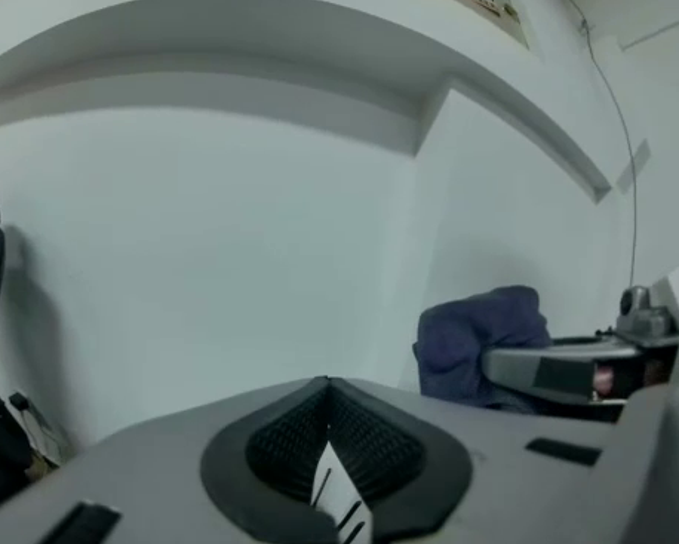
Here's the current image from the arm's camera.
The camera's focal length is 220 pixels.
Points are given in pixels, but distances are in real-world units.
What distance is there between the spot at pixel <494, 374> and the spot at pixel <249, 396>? About 14.4 cm apart.
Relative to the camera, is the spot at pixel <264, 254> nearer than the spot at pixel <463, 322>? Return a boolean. False
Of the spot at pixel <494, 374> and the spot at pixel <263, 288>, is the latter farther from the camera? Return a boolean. True
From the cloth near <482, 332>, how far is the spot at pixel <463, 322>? 1.5 cm or so.
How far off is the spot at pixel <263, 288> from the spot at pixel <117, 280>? Roughly 31.7 cm.
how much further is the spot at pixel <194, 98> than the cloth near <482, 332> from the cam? My estimate is 18.2 cm.
